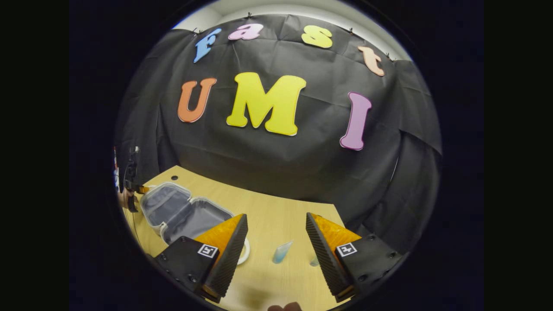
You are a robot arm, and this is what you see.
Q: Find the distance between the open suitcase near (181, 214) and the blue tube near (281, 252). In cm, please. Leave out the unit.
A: 39.8
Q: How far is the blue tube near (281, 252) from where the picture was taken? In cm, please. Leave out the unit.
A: 33.0
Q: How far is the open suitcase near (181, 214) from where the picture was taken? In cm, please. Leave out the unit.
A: 44.2
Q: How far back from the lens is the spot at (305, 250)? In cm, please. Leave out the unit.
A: 44.9
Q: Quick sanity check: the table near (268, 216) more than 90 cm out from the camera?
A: nope
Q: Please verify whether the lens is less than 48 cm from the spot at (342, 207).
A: nope
